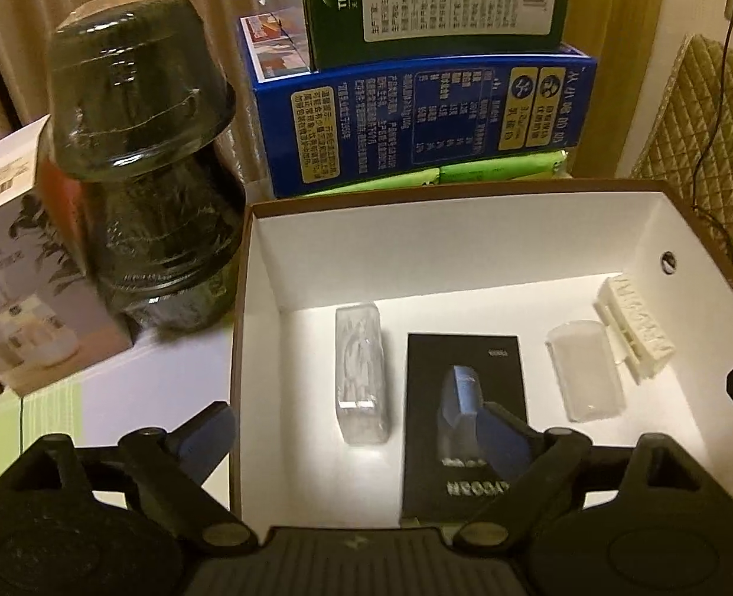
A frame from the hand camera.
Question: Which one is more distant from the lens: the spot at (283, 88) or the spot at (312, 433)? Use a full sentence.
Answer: Between the spot at (283, 88) and the spot at (312, 433), the object deeper in the scene is the spot at (312, 433).

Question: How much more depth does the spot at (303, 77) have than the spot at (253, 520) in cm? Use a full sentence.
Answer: Taking the spot at (253, 520) as the reference, the spot at (303, 77) is farther away by 7.3 centimetres.

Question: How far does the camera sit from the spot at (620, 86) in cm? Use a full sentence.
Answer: Measured from the camera, the spot at (620, 86) is 68.6 centimetres away.

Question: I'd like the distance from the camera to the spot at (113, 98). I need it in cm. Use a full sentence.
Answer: Seen from the camera, the spot at (113, 98) lies at a depth of 18.9 centimetres.

